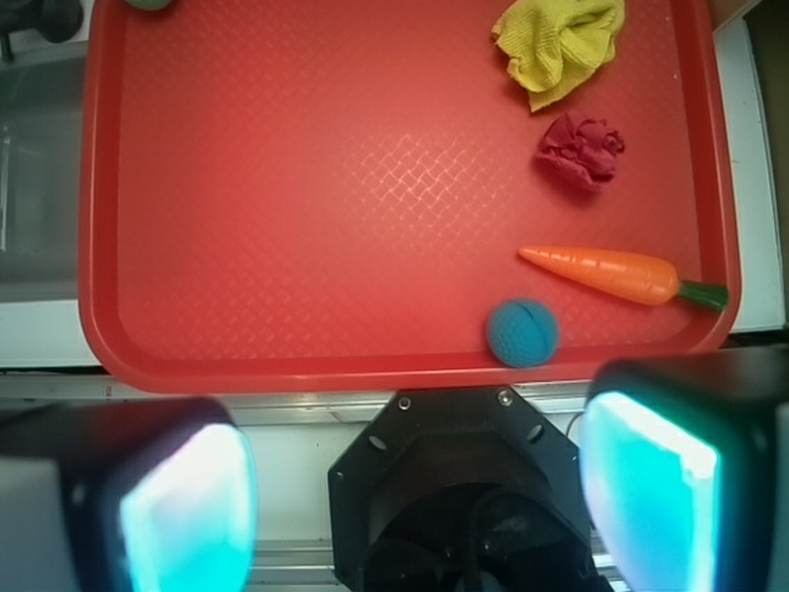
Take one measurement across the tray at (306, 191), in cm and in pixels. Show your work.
Actual size: about 40.2 cm
Edges: (81, 164), (725, 145)
Apparent size = sqrt((725 - 81)^2 + (164 - 145)^2) = 644 px
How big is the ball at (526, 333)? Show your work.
Actual size: about 4.0 cm
Edges: (486, 333), (559, 333)
Apparent size = 559 - 486 = 73 px
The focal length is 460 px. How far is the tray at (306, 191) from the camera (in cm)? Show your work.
Distance = focal length * actual size / apparent size = 460 * 40.2 / 644 = 28.7 cm
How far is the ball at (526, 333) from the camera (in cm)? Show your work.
Distance = focal length * actual size / apparent size = 460 * 4.0 / 73 = 25.2 cm
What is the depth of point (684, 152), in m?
0.291
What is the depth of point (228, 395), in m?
0.273
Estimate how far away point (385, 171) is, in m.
0.285
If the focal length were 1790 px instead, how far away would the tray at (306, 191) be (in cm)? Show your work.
Distance = focal length * actual size / apparent size = 1790 * 40.2 / 644 = 111.7 cm
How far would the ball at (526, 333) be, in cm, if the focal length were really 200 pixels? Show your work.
Distance = focal length * actual size / apparent size = 200 * 4.0 / 73 = 11.0 cm
